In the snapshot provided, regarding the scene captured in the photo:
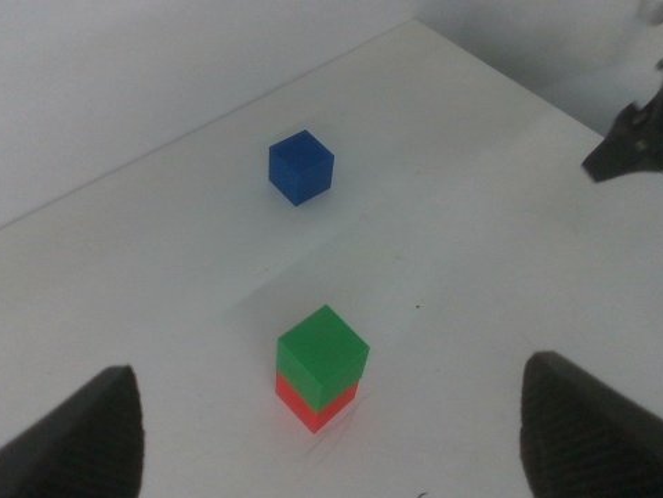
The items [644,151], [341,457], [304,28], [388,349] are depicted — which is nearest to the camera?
[644,151]

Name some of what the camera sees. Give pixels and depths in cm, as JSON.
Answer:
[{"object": "green cube", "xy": [325, 345], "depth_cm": 48.3}, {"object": "blue cube", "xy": [300, 165], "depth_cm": 68.0}, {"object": "red cube", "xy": [296, 403], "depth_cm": 53.1}]

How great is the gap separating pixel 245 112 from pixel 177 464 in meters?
0.454

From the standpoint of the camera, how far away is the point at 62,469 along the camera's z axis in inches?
3.38

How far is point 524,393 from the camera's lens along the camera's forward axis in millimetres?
117

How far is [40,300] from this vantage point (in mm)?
615

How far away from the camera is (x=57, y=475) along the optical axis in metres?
0.084

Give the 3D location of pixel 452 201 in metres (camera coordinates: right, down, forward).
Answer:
(0.139, -0.055, 0.723)

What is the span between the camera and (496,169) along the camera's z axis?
75.9 cm

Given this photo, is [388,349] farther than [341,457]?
Yes

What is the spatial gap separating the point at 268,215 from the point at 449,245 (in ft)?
0.665

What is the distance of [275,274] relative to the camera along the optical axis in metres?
0.650

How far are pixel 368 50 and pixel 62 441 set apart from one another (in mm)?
878

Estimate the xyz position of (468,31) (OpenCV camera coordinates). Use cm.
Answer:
(22.9, -36.3, 105.0)

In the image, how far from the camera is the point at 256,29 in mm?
718

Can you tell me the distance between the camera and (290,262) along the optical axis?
66.1 cm

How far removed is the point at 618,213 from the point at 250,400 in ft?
1.512

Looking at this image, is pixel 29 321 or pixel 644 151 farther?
pixel 29 321
